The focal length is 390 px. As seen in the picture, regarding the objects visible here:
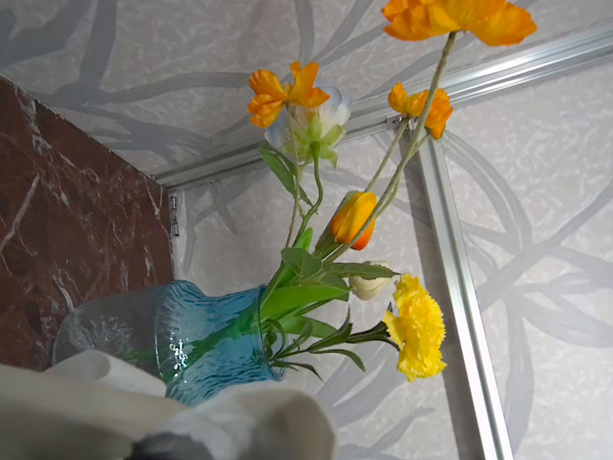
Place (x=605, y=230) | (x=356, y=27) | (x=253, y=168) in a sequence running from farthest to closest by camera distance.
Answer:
(x=253, y=168), (x=605, y=230), (x=356, y=27)

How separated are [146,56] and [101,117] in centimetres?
11.4

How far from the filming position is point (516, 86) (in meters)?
0.563

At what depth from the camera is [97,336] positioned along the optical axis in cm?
33.8

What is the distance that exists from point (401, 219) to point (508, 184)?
0.140 metres

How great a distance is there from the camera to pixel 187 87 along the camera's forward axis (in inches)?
19.61

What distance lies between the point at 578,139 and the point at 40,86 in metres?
0.649

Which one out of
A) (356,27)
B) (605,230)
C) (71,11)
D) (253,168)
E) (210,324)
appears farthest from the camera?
(253,168)

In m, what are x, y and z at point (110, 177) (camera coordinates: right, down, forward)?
(-0.240, -0.057, 0.479)

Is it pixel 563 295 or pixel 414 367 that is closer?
pixel 414 367

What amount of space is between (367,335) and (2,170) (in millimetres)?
339

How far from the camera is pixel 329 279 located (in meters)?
0.335

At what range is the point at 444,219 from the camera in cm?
51.7

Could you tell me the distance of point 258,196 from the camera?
24.22 inches

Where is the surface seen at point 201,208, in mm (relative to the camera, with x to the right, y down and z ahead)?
(-170, -29, 633)

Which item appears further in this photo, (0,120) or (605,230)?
(605,230)

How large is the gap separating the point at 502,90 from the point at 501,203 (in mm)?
142

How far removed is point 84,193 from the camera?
42.9 centimetres

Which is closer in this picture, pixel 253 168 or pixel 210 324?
pixel 210 324

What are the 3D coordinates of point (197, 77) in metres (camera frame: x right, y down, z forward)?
(-0.132, -0.166, 0.486)

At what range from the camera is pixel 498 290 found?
1.677 feet

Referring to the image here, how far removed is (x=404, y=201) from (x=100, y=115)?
1.356ft

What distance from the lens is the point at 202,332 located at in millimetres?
343
